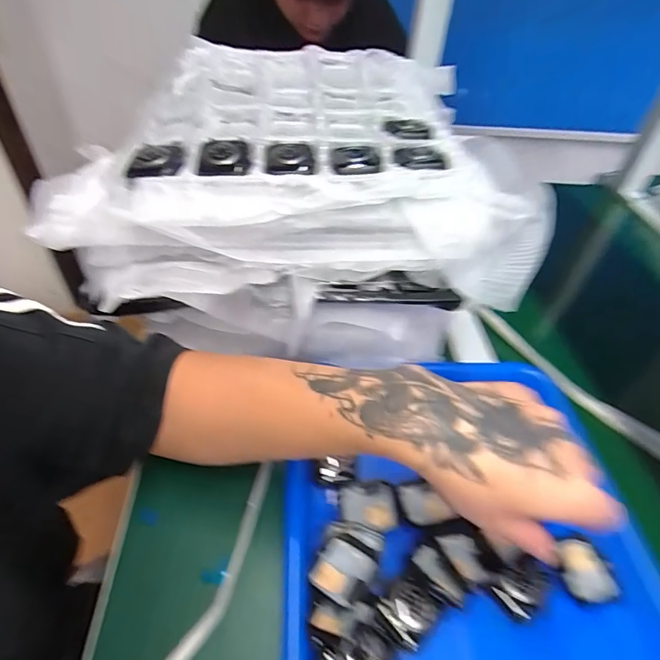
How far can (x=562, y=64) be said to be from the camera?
104.4cm

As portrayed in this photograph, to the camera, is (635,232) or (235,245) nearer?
(235,245)

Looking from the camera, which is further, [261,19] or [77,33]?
[261,19]

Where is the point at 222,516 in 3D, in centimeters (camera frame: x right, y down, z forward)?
(-8.4, 14.7, 33.6)

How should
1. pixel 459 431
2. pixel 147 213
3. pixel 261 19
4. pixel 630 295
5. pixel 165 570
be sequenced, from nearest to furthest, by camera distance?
pixel 459 431 < pixel 147 213 < pixel 165 570 < pixel 630 295 < pixel 261 19

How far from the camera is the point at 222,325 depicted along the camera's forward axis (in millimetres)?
342

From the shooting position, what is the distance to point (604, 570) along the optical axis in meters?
0.30

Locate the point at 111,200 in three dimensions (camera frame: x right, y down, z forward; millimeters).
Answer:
(-154, -91, 300)

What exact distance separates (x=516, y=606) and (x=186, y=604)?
0.24 meters

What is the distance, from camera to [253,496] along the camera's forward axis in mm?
327

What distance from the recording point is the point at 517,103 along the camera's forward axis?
1187 mm

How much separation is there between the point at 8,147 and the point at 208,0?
621 millimetres

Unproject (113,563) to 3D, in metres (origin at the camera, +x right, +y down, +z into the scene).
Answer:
(-0.142, 0.153, 0.281)

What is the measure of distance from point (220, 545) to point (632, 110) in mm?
1585

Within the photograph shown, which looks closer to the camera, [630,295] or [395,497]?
[395,497]

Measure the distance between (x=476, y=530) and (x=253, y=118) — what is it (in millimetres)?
374

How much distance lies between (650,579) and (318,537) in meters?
0.22

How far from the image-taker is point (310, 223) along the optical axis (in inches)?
12.22

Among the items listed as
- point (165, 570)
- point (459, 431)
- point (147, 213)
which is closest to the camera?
point (459, 431)

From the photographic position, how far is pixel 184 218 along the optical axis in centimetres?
29.3

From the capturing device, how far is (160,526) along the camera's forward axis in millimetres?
330

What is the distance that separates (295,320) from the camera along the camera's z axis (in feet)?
1.14

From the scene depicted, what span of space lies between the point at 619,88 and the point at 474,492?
143.8cm
